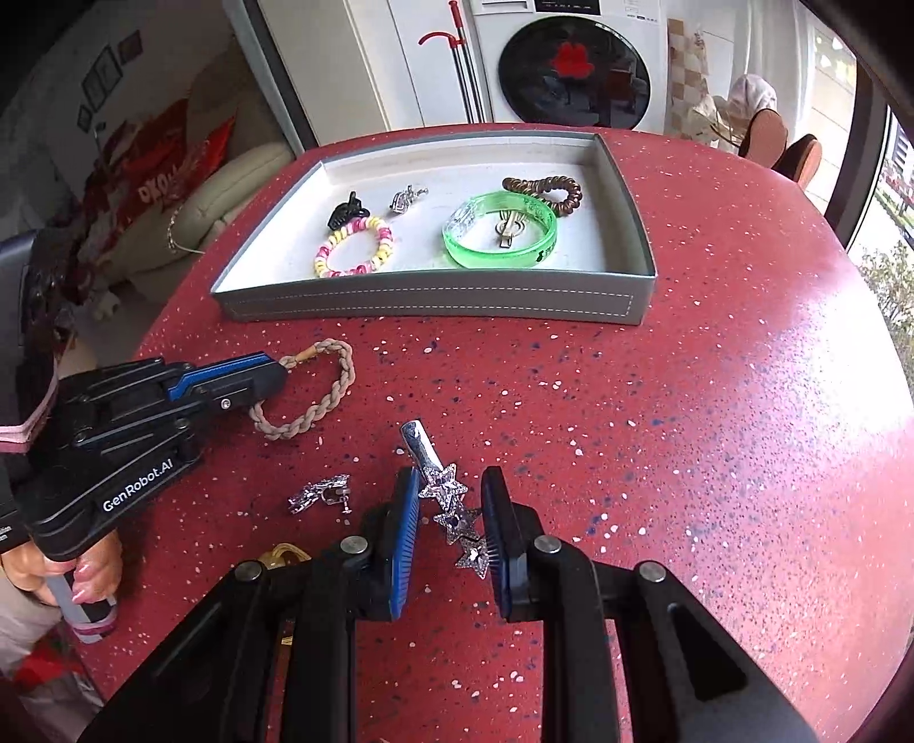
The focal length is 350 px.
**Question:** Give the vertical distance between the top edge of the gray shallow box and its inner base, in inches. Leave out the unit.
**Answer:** 1.3

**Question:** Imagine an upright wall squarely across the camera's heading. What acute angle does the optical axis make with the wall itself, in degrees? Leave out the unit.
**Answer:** 34

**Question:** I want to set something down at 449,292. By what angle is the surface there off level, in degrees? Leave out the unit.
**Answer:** 87

